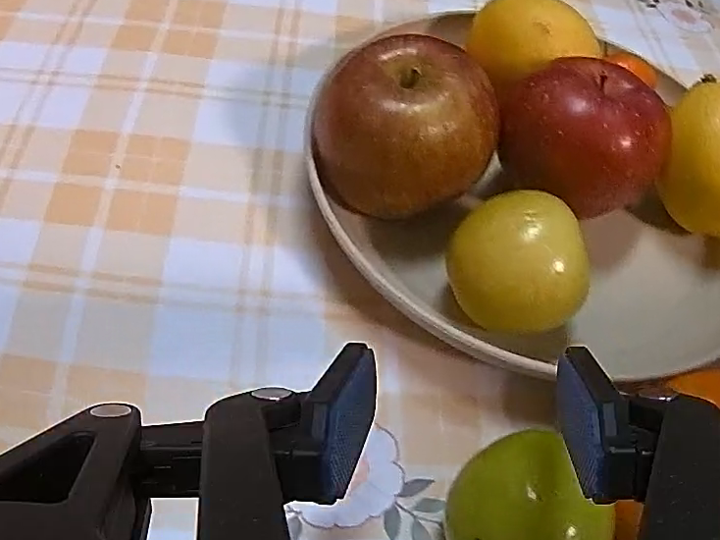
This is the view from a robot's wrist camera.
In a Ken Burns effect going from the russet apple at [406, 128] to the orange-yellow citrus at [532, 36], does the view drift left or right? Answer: right
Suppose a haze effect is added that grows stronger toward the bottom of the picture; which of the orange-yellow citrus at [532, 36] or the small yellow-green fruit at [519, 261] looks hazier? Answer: the small yellow-green fruit
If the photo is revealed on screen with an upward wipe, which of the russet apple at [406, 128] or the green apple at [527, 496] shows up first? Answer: the green apple
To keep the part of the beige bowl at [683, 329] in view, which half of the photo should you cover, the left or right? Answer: left
